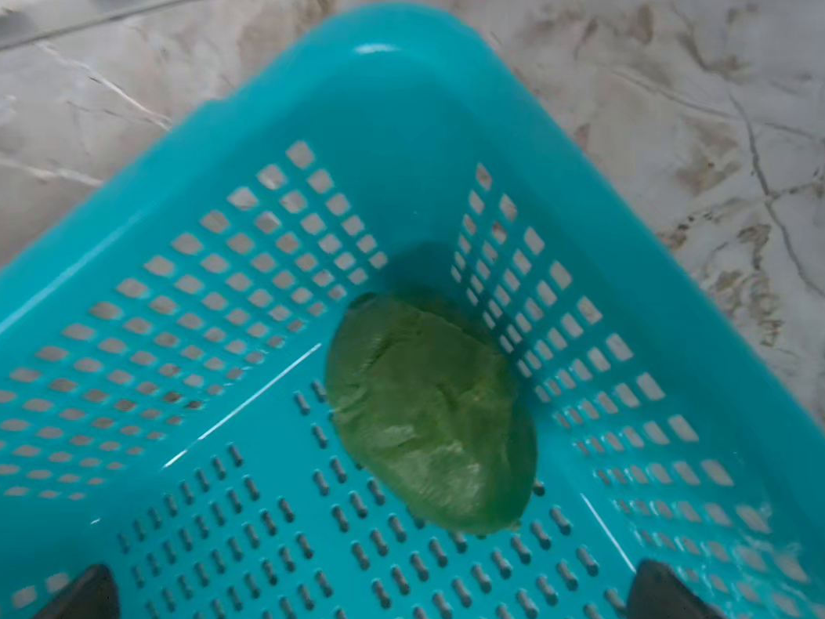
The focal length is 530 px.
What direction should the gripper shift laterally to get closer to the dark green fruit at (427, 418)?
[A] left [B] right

B

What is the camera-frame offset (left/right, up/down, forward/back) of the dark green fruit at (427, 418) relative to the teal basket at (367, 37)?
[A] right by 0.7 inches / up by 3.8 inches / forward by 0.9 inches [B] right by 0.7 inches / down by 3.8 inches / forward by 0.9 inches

B

